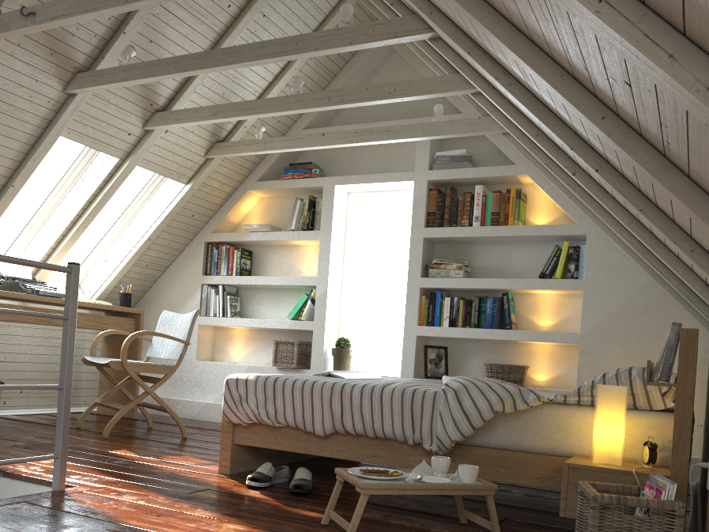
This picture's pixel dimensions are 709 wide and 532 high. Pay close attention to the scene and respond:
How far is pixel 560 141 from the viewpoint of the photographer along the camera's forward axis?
2125mm

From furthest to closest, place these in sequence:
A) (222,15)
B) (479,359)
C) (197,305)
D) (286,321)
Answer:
(197,305)
(286,321)
(479,359)
(222,15)

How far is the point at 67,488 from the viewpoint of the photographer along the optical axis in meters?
2.44

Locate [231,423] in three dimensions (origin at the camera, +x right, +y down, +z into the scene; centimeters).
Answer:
(-54, 69, 299)

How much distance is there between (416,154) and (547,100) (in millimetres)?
2812

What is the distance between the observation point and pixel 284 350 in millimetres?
5007

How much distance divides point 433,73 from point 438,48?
193 centimetres

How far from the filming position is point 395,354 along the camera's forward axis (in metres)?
5.05

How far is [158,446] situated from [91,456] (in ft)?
1.74

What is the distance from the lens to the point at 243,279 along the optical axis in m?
5.30

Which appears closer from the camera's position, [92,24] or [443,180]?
[92,24]

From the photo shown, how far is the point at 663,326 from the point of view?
3.97 m

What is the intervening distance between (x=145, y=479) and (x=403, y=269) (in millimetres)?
2819

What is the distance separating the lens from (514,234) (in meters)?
4.44

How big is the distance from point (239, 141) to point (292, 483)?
281 cm

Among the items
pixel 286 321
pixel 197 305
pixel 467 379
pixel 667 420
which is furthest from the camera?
pixel 197 305

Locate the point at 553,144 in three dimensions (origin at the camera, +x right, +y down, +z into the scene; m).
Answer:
(0.74, -0.45, 2.71)

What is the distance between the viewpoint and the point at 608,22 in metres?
0.87

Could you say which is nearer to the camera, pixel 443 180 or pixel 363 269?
pixel 443 180

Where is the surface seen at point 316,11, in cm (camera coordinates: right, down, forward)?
(-24, -158, 462)

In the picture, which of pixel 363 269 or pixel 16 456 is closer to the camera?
pixel 16 456

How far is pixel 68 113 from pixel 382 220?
2.27 m

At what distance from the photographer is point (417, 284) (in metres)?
4.67
